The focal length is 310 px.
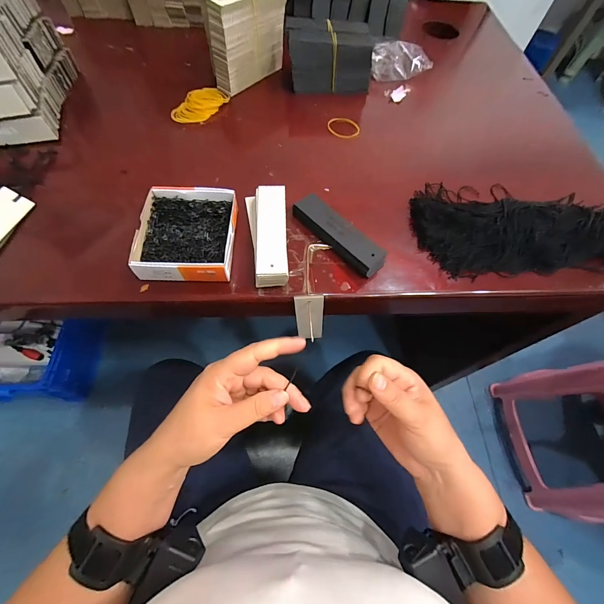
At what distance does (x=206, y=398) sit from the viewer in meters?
0.25

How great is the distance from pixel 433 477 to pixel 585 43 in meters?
2.83

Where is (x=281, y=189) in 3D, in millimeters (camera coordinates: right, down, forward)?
(-25, -137, 376)

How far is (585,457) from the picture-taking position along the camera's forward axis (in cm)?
95.9

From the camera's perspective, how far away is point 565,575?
83.9cm

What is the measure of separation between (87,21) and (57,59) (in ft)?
0.67

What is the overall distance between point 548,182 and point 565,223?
12.3 centimetres

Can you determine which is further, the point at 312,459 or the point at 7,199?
the point at 312,459

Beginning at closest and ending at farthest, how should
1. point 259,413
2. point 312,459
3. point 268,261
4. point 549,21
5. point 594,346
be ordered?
point 259,413
point 268,261
point 312,459
point 594,346
point 549,21

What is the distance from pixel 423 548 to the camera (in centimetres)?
25.2

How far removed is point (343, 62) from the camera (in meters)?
0.49

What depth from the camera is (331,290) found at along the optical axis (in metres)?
0.35

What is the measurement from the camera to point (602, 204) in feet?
1.36

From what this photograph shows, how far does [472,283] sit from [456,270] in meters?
0.03

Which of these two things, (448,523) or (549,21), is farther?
(549,21)

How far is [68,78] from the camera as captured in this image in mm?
480

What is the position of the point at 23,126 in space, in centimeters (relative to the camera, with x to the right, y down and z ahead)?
(-36.6, -22.9, 40.5)

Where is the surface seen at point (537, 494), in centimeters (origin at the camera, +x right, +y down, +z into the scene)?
(66.5, 54.5, 87.2)

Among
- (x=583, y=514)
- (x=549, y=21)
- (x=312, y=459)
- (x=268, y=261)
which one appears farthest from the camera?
(x=549, y=21)

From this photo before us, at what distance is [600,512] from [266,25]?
52.16 inches

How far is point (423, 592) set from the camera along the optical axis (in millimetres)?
225

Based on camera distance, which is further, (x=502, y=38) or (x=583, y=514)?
(x=583, y=514)

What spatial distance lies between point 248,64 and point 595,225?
538 mm
